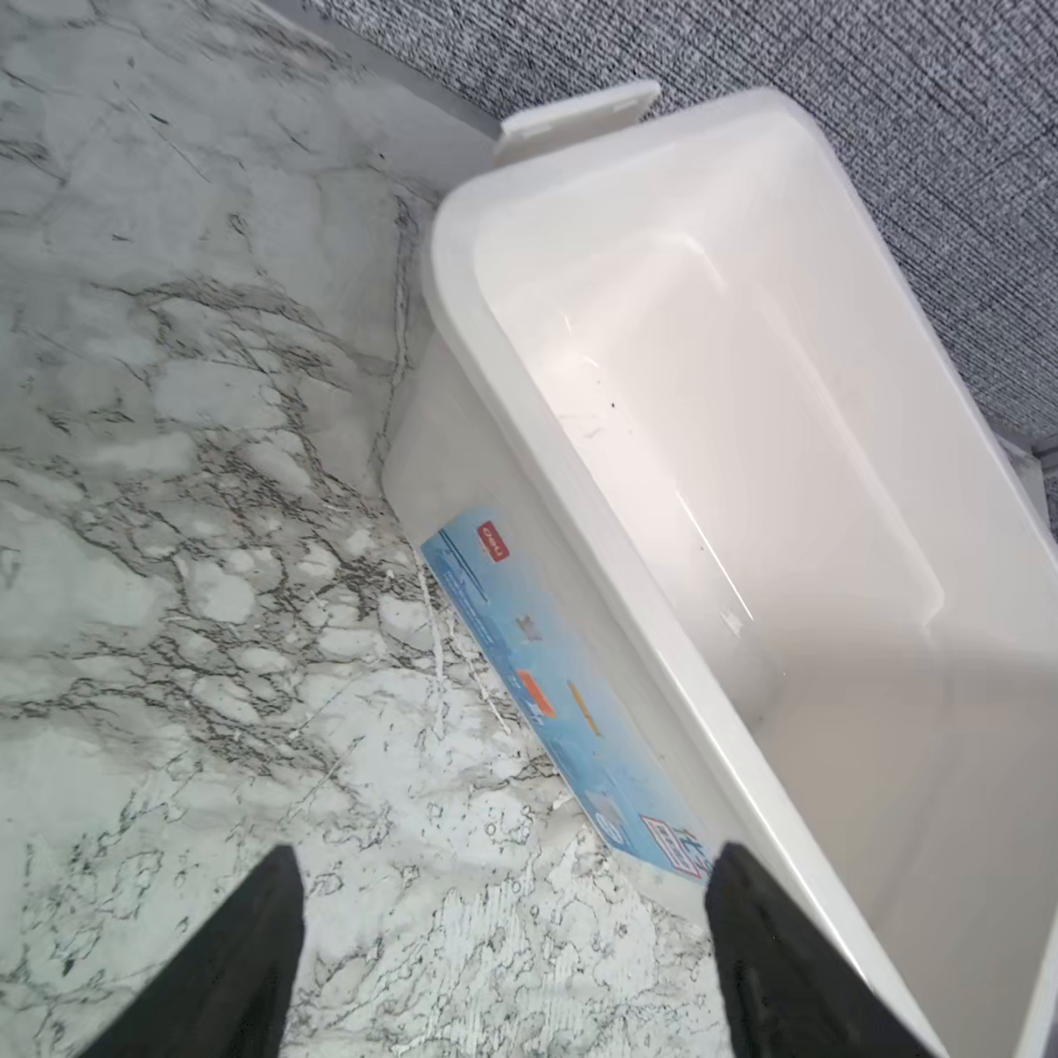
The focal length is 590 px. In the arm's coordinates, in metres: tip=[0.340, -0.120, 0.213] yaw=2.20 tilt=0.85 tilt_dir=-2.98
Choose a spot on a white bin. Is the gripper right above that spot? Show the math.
White bin: at (752, 570)
Spot straight below the gripper: (290, 779)
Offset right in the picture ~ 0.290 m
Offset up in the picture ~ 0.117 m
Picture right, in the arm's axes = (cos(yaw), sin(yaw)) = (cos(2.20), sin(2.20)) = (-0.589, 0.808)
Picture up, in the arm's axes = (-sin(yaw), cos(yaw)) = (-0.808, -0.589)
Move = offset right * picture right + offset up * picture up = 0.290 * (-0.589, 0.808) + 0.117 * (-0.808, -0.589) = (-0.265, 0.165) m
Goal = tip + move = (0.340, -0.120) + (-0.265, 0.165) = (0.075, 0.045) m
Distance to move = sqrt((-0.265)**2 + 0.165**2) = 0.312 m
Lined up (within 0.02 m)? 0.312 >= 0.02, so no
